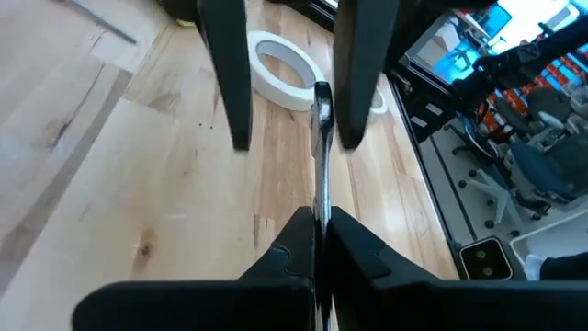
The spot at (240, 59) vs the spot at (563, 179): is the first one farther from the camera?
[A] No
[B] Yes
A
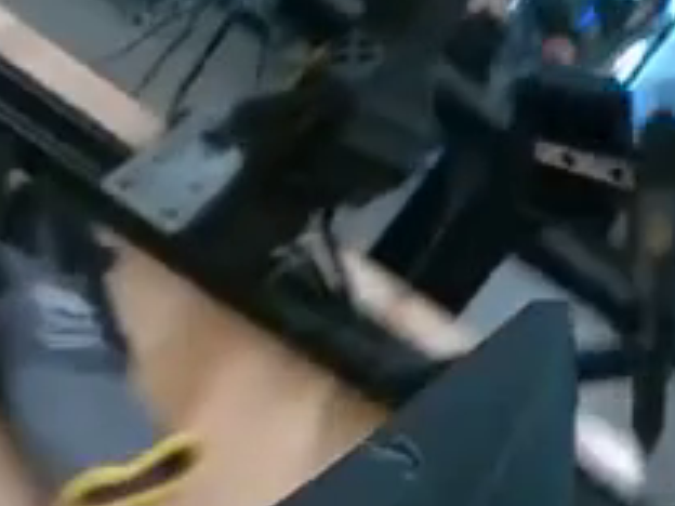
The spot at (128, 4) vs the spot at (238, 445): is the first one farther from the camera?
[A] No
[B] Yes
B
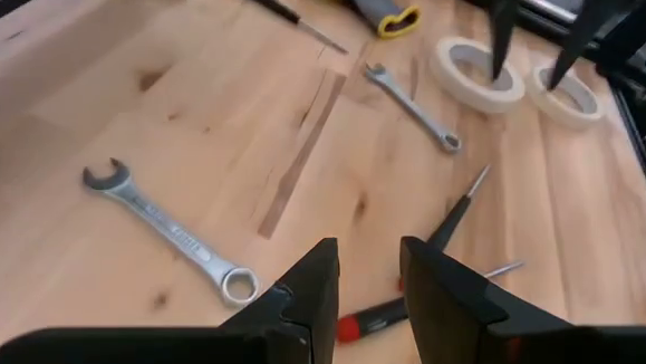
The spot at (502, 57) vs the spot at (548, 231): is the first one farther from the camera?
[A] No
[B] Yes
A
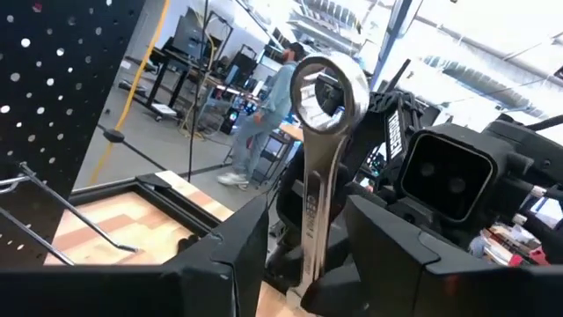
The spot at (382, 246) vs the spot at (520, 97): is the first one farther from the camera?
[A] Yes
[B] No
B
